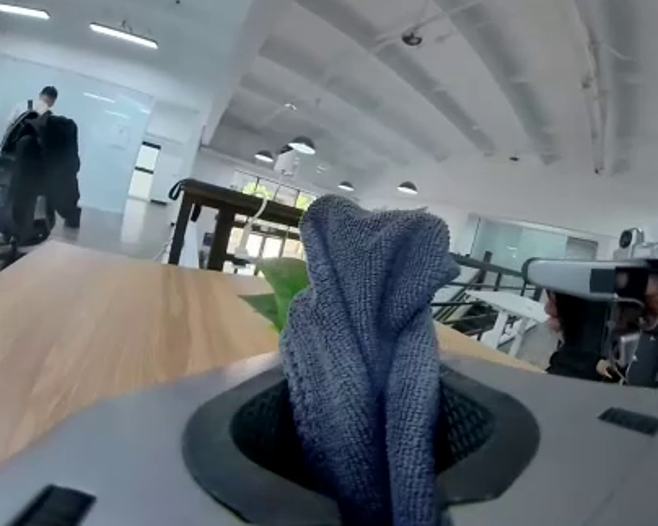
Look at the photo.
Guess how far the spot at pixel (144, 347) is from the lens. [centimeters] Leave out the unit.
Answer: 33.5
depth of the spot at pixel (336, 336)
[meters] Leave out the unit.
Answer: 0.087
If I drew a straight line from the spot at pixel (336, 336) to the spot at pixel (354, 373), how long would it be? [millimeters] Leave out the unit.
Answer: 14
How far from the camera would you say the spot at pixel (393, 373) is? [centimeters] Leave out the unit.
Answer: 8.4
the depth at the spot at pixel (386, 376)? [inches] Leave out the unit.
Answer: 3.4
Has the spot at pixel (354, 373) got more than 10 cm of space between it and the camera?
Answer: no
